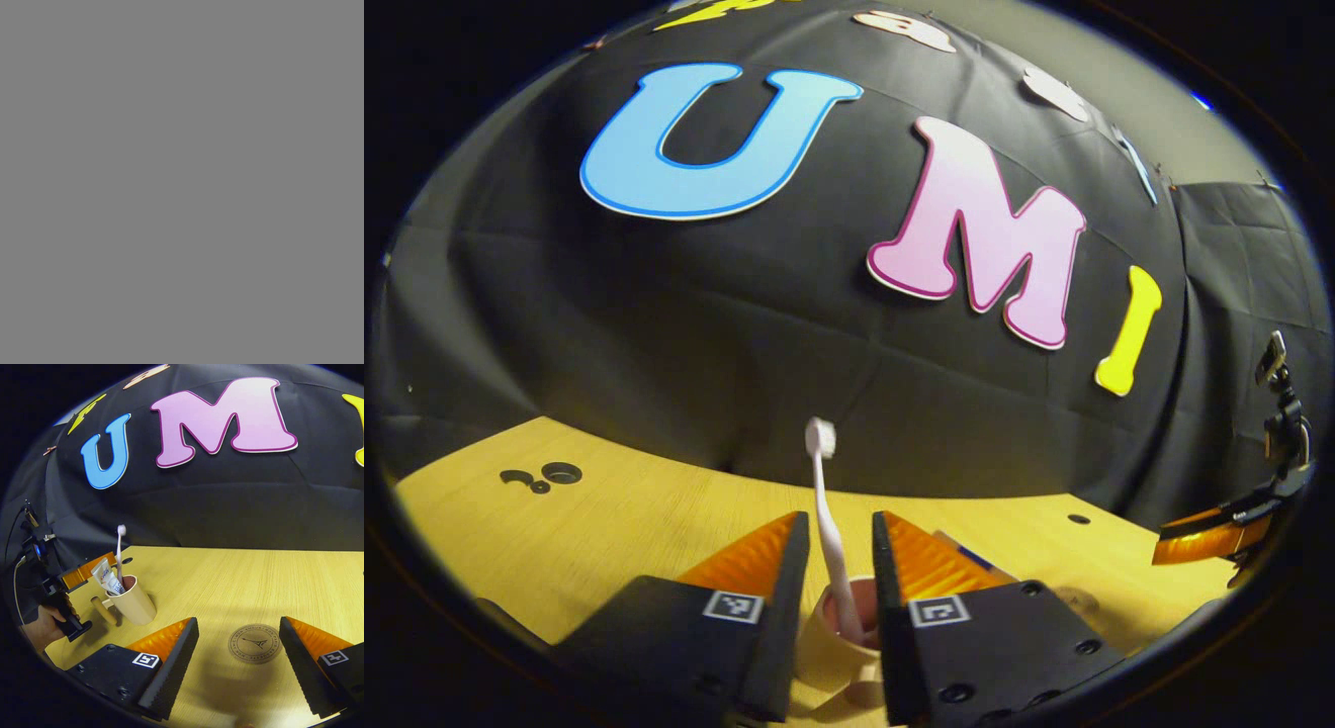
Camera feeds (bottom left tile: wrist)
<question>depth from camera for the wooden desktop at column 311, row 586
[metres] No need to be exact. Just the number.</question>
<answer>0.25</answer>
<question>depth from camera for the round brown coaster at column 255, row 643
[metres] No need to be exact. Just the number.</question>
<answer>0.20</answer>
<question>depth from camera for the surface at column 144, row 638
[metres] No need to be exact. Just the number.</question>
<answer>0.11</answer>
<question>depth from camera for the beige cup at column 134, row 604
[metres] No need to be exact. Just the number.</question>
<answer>0.29</answer>
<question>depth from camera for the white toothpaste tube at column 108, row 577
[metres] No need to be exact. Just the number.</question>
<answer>0.29</answer>
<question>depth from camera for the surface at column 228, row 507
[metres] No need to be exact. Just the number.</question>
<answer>0.42</answer>
